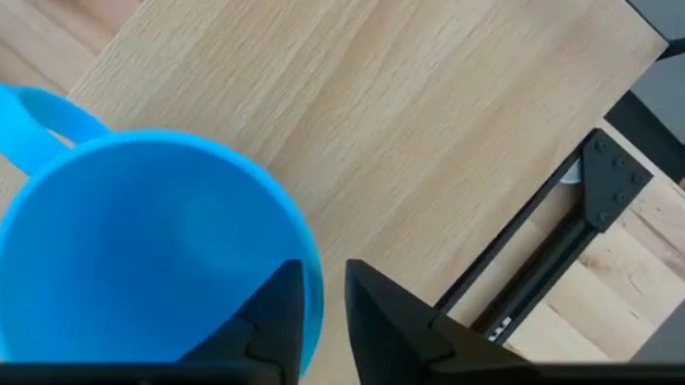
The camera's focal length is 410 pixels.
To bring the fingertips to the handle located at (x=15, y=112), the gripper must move 8.7 cm to the left, 4.0 cm up and 2.0 cm forward.
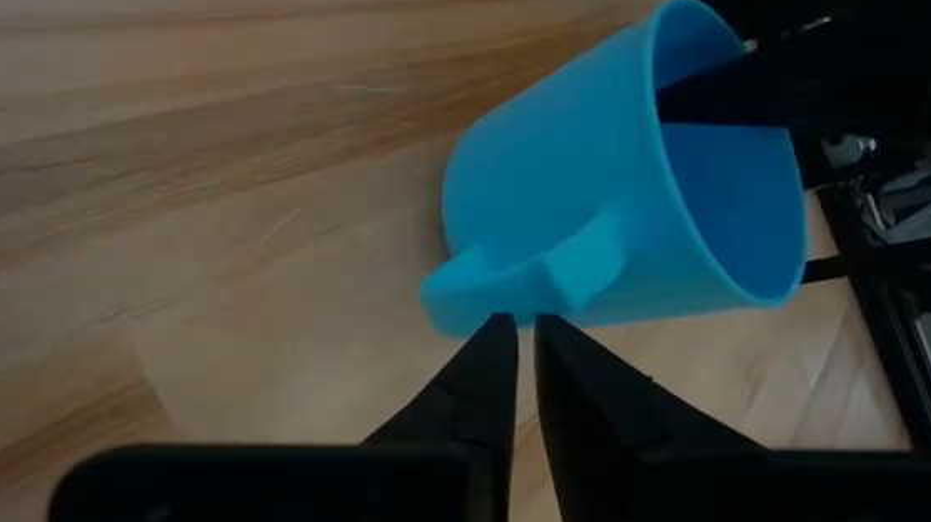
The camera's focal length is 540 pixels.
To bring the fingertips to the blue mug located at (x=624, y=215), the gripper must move 2.5 cm to the right, 1.9 cm up and 2.6 cm forward.
